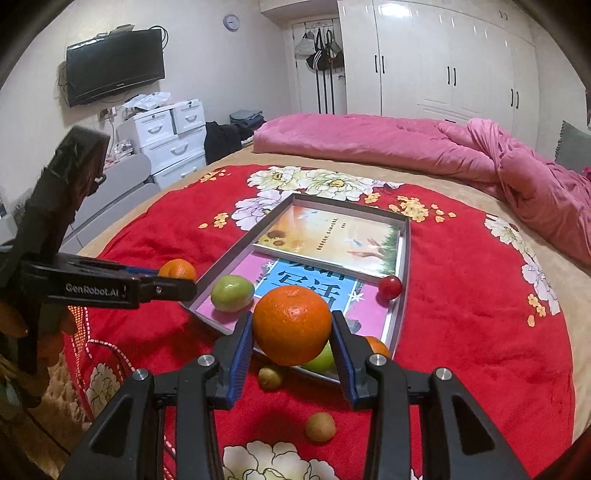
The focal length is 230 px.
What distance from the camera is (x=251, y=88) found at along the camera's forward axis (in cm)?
211.6

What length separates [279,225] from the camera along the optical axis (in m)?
0.382

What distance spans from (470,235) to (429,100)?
243.0 centimetres

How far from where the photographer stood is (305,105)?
2.896 m

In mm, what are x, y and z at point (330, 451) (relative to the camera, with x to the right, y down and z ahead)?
(31, 163, 138)

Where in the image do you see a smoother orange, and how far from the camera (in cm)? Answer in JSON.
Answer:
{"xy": [292, 326], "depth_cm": 9.7}

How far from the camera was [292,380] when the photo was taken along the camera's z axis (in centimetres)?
19.4

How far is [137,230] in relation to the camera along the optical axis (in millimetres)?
418

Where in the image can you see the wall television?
[114,64]

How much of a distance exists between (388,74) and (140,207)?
262.8cm

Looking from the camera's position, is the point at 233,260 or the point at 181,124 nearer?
the point at 233,260

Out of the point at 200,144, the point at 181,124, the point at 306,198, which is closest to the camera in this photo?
the point at 306,198

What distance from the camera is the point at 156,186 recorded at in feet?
3.770

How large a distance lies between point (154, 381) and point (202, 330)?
18.6cm

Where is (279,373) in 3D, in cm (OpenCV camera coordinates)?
(-1.3, 10.4, 18.7)

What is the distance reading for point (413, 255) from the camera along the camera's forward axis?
0.311m

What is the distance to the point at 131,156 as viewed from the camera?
3.071ft

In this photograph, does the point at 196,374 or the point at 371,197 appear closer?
the point at 196,374

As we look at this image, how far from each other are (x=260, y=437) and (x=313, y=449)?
48mm
